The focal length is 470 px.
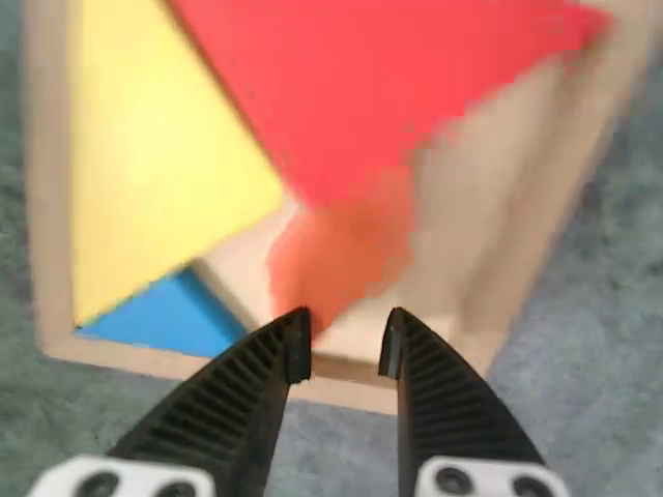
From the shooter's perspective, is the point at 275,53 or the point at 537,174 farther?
the point at 537,174

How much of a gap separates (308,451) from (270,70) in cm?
12.2

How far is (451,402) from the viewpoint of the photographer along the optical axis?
0.302 feet

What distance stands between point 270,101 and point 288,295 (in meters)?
0.05

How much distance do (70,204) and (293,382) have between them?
6.8 centimetres

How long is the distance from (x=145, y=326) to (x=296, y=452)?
2.70 inches

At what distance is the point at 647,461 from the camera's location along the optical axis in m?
0.16

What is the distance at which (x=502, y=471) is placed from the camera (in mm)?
73

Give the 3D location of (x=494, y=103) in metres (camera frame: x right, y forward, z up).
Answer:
(0.034, 0.103, 0.032)

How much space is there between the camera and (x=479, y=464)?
2.89 inches

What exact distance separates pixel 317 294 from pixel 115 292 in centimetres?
5.1

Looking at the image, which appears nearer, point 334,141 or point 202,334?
point 334,141

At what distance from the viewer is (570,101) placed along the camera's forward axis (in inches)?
4.05

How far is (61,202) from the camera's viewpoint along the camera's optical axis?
11.0 centimetres

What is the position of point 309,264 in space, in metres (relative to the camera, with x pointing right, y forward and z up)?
(-0.008, 0.120, -0.004)

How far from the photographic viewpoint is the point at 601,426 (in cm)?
15.0

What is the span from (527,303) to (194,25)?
0.10 m

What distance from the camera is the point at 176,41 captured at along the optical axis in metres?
0.09

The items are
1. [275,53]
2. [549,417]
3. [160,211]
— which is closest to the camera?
[275,53]

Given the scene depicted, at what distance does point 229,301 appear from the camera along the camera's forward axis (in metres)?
0.13

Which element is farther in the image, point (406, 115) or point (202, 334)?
point (202, 334)

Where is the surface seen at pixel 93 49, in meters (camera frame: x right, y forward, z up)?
(-0.051, 0.096, 0.041)

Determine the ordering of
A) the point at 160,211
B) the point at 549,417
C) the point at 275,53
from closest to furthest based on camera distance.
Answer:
the point at 275,53, the point at 160,211, the point at 549,417
